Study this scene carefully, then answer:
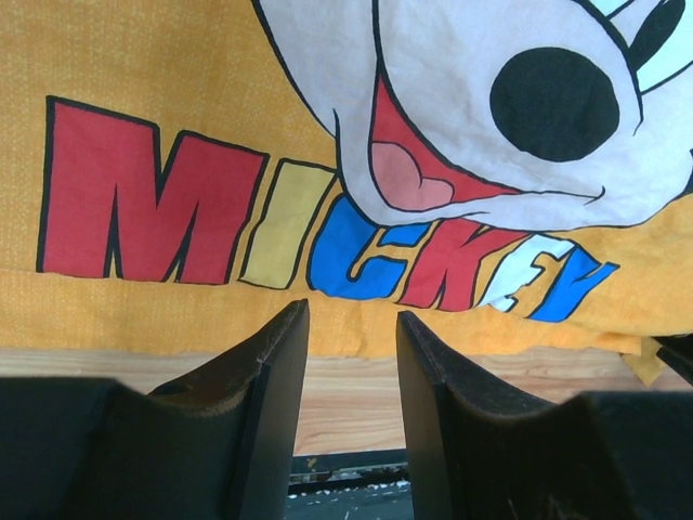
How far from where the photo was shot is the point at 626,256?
0.912 feet

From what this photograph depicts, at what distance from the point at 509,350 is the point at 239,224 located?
0.793ft

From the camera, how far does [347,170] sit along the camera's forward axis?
18.3 cm

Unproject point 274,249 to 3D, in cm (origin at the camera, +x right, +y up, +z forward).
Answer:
(-3.8, 0.7, 20.4)

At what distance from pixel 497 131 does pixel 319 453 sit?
23.8 cm

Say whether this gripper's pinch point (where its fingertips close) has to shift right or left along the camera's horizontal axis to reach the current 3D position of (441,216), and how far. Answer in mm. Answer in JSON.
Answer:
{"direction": "right", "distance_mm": 46}

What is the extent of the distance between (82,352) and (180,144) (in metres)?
0.117

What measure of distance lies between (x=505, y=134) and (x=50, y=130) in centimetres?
16.9

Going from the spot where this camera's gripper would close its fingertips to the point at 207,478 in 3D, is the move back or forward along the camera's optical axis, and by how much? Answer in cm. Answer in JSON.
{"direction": "back", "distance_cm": 9.1}

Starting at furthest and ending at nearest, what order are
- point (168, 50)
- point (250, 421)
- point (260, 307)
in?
1. point (260, 307)
2. point (168, 50)
3. point (250, 421)

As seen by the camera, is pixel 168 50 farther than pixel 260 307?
No

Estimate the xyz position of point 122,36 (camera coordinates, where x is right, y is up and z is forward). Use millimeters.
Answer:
(-71, 70, 129)

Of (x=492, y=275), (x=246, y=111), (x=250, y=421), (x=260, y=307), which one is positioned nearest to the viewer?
(x=250, y=421)

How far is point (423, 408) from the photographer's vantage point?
8.7cm

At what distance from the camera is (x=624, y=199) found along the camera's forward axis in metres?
0.220

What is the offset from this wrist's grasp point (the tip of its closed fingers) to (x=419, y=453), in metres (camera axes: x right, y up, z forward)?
(0.015, -0.022, -0.058)

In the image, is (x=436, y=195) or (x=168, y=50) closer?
(x=168, y=50)

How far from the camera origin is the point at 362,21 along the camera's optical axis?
0.433ft

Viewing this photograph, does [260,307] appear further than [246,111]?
Yes

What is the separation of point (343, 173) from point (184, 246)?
0.077 m

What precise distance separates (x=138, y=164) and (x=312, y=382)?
16.7 cm

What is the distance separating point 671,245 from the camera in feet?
0.918

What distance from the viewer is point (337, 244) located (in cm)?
21.1

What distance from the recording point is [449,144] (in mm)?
175

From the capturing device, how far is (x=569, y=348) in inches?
14.19

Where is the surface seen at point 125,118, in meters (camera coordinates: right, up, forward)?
(-0.080, 0.051, 0.146)

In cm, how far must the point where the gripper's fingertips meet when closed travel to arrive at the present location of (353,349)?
12.5
